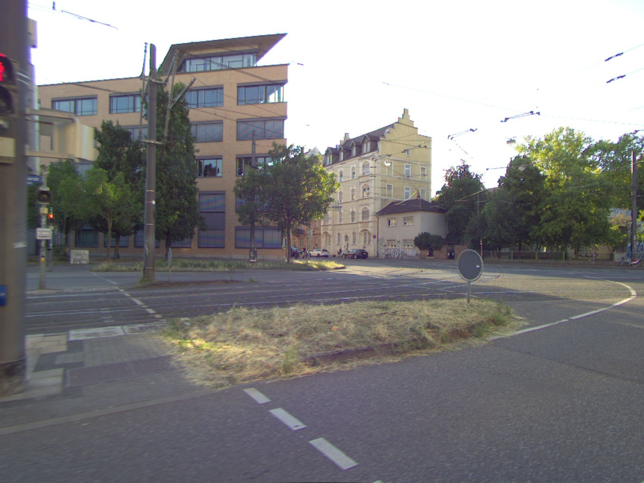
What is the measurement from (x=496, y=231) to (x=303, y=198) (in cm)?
2388

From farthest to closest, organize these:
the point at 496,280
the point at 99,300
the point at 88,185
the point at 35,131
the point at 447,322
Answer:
1. the point at 88,185
2. the point at 496,280
3. the point at 99,300
4. the point at 447,322
5. the point at 35,131

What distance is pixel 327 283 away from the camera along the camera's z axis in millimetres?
13934

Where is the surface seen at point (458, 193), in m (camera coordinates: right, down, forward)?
(18.28, -6.15, 52.90)

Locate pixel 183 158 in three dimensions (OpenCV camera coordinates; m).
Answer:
(-11.48, -6.60, 32.98)

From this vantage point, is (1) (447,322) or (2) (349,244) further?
(2) (349,244)

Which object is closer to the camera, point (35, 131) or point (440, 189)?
point (35, 131)

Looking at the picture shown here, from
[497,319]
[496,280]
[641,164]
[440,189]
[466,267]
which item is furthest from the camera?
[641,164]

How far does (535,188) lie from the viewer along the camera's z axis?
41.5 meters

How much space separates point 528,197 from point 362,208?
25.7 meters

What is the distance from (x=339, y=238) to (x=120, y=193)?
4685 centimetres

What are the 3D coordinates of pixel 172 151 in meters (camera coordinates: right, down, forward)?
(-11.98, -6.86, 31.80)

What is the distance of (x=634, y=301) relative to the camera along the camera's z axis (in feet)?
32.4

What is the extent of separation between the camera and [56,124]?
4.33 m

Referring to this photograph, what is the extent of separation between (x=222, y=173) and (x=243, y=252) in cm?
810

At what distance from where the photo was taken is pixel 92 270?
2269 centimetres

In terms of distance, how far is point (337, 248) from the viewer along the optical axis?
6960cm

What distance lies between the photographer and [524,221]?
42.5 m

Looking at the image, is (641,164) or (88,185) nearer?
(88,185)

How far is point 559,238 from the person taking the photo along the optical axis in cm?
4017

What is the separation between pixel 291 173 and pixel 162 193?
10860mm

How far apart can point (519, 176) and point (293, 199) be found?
30.4 metres

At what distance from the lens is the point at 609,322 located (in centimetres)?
736
